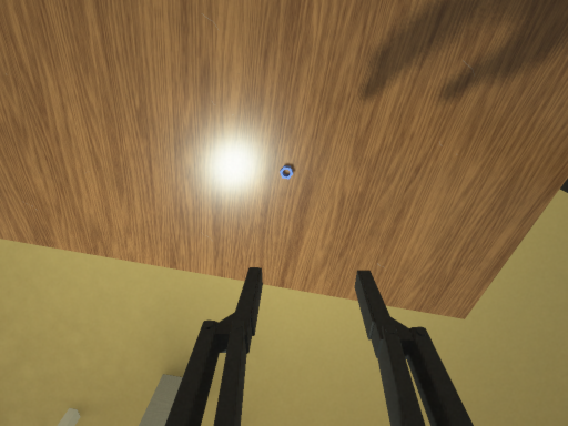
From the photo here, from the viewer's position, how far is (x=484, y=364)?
5.582ft

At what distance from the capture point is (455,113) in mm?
320

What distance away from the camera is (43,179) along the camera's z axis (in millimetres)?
408

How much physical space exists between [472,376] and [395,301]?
6.258ft

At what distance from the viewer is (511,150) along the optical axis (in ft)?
1.10

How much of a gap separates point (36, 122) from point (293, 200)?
1.209ft

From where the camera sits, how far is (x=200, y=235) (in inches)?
17.18

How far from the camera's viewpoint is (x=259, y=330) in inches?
67.43

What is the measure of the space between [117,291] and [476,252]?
185.2cm

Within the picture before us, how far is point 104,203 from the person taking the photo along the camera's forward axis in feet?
1.38

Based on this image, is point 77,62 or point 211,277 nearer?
point 77,62

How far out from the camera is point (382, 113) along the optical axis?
12.83 inches

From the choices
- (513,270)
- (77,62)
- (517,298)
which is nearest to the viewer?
(77,62)

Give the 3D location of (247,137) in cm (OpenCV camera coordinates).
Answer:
(-4.7, -10.0, 35.2)

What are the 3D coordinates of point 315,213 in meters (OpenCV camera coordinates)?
(0.047, 0.001, 0.400)

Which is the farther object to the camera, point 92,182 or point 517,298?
point 517,298

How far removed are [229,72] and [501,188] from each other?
383 mm
